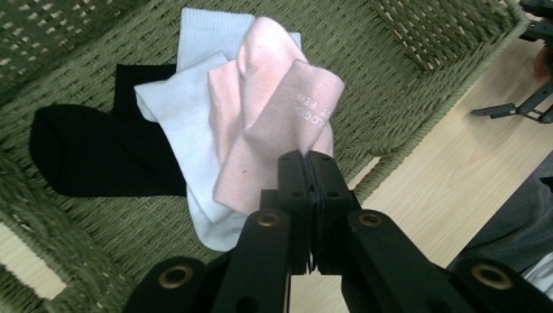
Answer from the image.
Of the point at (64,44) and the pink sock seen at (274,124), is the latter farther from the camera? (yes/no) No.
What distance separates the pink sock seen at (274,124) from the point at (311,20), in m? 0.208 m.
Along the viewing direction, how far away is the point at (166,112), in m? 0.245 m.
